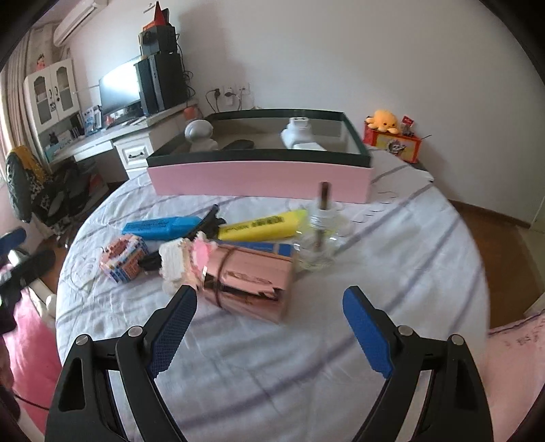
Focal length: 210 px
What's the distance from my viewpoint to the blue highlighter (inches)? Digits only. 7.6
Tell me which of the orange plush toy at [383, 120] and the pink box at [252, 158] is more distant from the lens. orange plush toy
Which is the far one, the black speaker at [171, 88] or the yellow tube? black speaker
